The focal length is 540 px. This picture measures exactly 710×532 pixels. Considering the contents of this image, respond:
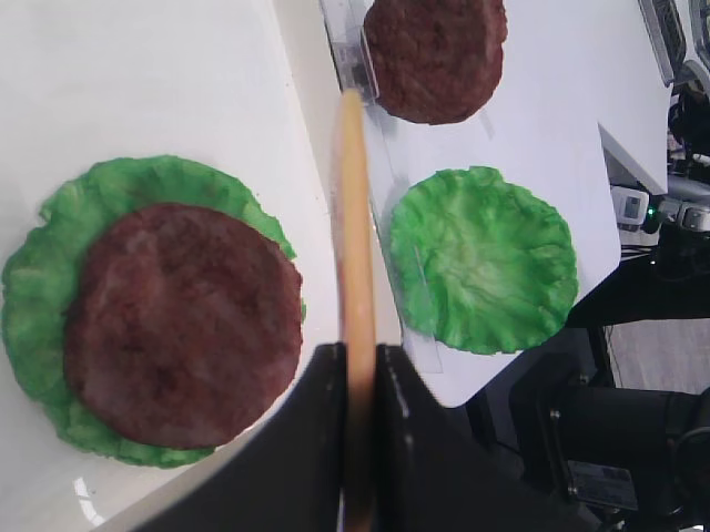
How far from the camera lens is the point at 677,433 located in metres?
0.408

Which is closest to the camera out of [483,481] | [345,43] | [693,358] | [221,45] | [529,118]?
[483,481]

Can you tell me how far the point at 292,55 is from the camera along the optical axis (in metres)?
0.291

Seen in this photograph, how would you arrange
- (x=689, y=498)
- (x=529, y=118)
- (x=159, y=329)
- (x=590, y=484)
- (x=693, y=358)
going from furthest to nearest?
(x=693, y=358)
(x=529, y=118)
(x=590, y=484)
(x=689, y=498)
(x=159, y=329)

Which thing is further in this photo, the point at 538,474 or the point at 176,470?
the point at 538,474

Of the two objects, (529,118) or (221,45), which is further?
(529,118)

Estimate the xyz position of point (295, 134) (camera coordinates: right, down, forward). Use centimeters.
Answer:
(-3.3, -5.8, 29.1)

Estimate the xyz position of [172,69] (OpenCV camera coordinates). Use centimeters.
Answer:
(-8.2, -7.7, 24.4)

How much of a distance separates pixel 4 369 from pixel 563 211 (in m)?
0.488

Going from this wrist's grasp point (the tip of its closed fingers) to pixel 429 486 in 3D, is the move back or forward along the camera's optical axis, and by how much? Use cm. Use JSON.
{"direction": "back", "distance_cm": 5.4}

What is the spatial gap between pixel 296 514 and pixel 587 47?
0.849 metres

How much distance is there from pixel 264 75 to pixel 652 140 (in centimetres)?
94.6

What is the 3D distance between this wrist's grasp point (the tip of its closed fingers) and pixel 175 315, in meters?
0.095

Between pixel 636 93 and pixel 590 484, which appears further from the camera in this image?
pixel 636 93

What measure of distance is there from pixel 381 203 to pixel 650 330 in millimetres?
2730

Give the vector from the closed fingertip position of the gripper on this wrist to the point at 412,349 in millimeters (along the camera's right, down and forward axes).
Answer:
(33, 37, 208)

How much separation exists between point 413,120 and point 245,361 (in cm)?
18.2

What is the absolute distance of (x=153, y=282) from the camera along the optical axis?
0.610ft

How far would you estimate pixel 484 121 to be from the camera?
0.449 meters

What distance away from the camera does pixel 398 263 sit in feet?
1.073

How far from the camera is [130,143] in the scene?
0.227 m

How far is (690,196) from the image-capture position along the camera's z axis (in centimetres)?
120.5

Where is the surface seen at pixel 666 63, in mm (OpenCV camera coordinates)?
(634, -366, 1123)

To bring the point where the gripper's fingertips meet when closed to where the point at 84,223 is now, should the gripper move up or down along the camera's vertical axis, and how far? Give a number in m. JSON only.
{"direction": "up", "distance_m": 0.035}

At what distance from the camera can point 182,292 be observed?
0.193 m

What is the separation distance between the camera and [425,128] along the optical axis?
1.268 ft
